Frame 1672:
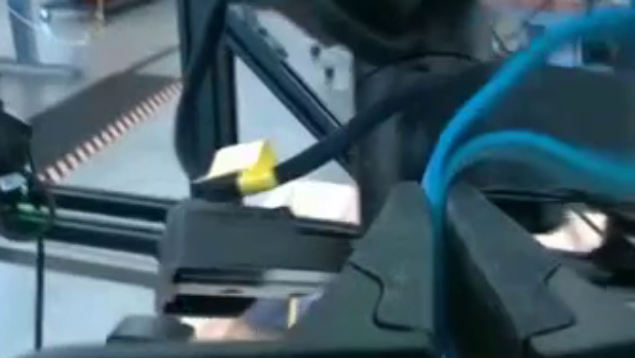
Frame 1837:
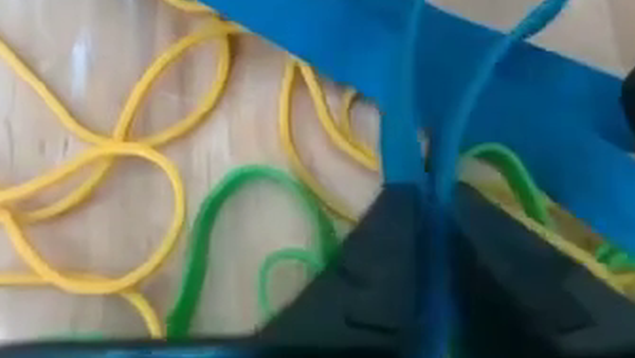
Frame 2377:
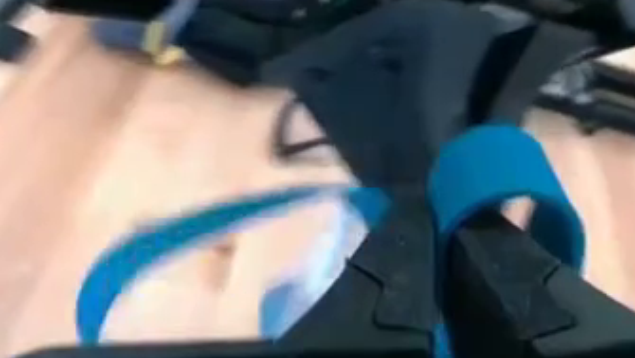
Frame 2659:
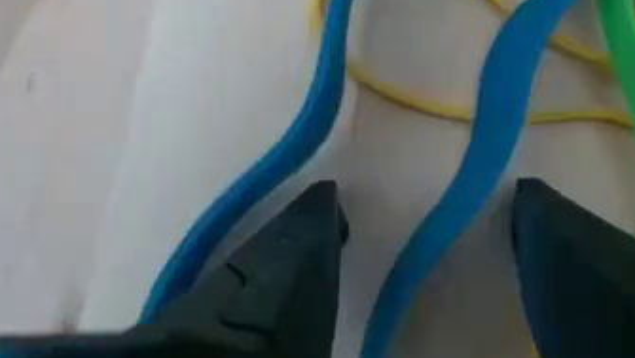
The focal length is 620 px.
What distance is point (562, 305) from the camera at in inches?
3.3in

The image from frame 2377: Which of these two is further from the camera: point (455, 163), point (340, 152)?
point (340, 152)

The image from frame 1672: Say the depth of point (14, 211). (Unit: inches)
24.4in

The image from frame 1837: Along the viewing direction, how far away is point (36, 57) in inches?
5.3in

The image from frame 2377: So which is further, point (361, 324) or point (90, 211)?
point (90, 211)

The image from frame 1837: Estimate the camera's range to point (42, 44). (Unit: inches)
5.3in

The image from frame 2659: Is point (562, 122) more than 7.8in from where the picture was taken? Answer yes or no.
no

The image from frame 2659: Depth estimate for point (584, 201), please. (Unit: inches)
4.0in

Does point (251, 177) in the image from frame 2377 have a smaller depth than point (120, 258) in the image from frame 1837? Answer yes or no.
no

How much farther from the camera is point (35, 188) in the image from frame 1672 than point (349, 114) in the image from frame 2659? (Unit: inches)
20.6in

